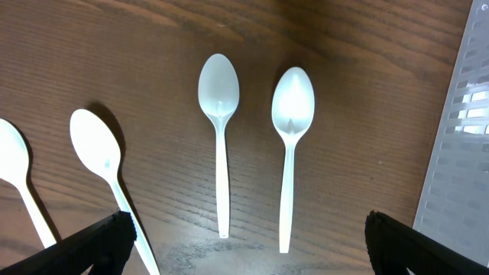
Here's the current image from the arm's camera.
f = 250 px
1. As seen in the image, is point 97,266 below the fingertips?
yes
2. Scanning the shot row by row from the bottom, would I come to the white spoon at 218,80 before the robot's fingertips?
no
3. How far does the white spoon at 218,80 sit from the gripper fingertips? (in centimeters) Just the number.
15.6
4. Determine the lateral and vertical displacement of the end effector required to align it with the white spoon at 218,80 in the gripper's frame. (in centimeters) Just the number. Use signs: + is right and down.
(-2.5, -2.0)
